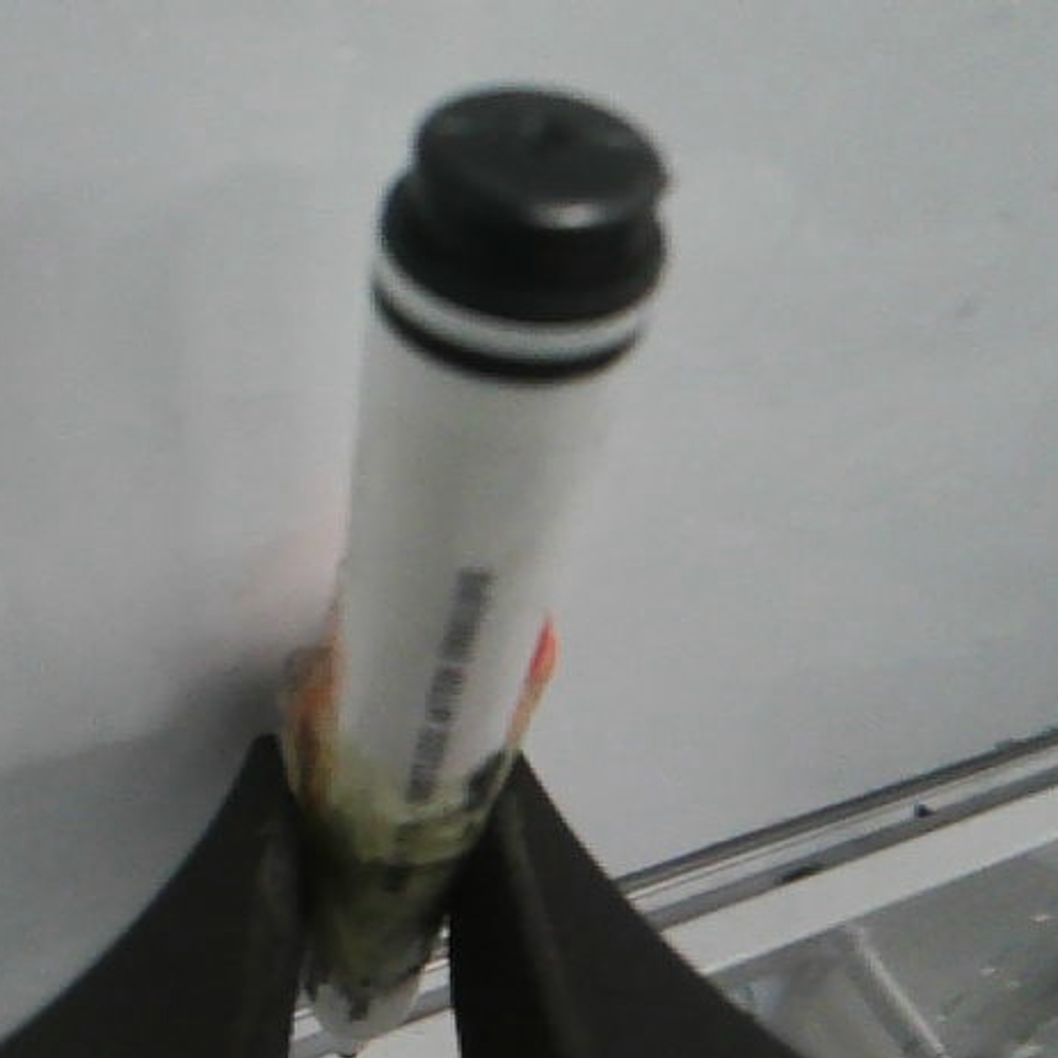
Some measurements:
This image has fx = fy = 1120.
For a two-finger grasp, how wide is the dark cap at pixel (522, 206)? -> It measures about 13 mm.
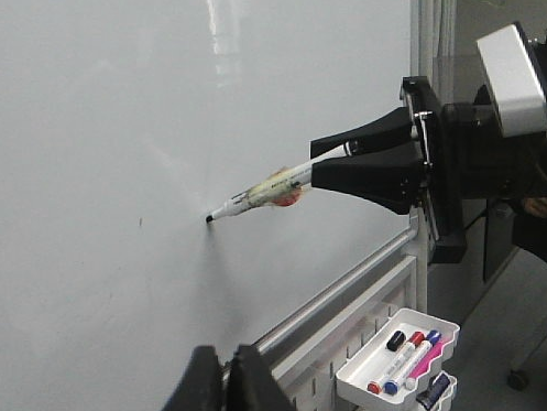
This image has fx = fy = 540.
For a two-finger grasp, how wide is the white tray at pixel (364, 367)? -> It measures about 100 mm.
